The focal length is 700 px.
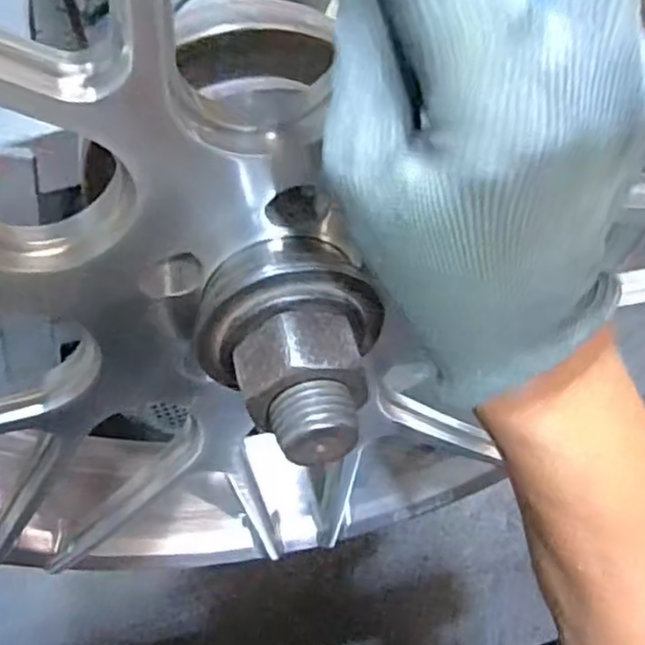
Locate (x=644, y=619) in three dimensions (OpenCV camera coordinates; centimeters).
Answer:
(12.1, 11.2, 25.6)

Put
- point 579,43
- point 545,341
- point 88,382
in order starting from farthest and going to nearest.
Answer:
point 88,382
point 545,341
point 579,43

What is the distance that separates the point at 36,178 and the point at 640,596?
48.8cm

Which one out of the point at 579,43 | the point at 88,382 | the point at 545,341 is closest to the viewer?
the point at 579,43

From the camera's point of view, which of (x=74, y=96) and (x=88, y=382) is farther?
(x=88, y=382)

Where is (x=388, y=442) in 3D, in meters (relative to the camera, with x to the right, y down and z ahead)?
(0.052, 0.096, 0.545)

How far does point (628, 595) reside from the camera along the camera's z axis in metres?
0.257

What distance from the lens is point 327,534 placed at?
0.521 metres

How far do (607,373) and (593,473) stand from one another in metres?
0.035

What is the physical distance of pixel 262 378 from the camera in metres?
0.295

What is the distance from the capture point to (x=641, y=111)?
0.589 ft

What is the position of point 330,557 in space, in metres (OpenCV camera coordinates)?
(0.011, 0.329, 0.945)

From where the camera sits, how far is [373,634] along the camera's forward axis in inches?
34.39

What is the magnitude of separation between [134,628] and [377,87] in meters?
0.842

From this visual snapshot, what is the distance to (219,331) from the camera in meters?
0.315

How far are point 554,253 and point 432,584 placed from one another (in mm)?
807

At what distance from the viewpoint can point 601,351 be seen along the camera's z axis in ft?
0.778

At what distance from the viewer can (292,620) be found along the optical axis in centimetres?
88.3

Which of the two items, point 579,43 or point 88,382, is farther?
point 88,382

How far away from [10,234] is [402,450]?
0.358 metres

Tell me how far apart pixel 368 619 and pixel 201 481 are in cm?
48.7

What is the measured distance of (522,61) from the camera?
0.543 ft

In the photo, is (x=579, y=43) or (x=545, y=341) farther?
(x=545, y=341)
